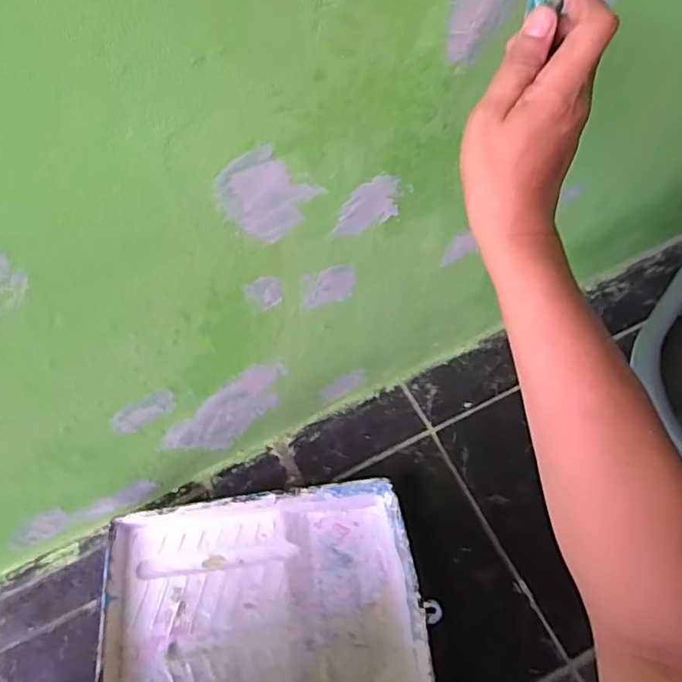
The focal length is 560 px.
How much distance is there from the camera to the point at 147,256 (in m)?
0.396

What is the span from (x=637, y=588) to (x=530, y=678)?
0.424 metres

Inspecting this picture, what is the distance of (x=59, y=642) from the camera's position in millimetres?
675

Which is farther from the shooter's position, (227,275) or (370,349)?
(370,349)

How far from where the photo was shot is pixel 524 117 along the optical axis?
30.7cm

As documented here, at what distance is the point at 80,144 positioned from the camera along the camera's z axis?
1.004 ft

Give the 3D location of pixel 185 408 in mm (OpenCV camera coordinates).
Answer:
(-166, 69, 597)

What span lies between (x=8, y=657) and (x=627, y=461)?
2.367 ft

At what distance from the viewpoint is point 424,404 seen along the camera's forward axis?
31.10 inches

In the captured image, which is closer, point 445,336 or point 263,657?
point 263,657

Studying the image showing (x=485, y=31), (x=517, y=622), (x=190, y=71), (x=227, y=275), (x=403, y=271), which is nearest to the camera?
(x=190, y=71)

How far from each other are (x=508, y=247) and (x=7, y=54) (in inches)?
10.98

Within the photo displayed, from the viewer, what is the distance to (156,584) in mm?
665

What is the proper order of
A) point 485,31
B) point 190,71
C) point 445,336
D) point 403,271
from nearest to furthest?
1. point 190,71
2. point 485,31
3. point 403,271
4. point 445,336

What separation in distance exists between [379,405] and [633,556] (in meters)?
0.505

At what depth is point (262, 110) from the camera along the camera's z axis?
341mm

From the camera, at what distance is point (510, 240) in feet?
1.073

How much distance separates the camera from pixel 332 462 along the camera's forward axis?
2.490 ft

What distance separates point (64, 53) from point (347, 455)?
592 millimetres

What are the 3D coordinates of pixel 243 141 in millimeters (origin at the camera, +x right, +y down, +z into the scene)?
(-63, -130, 354)

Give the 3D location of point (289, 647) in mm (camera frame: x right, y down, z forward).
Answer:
(-57, 338, 644)

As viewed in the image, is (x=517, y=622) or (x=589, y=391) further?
(x=517, y=622)

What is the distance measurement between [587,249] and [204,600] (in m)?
0.670
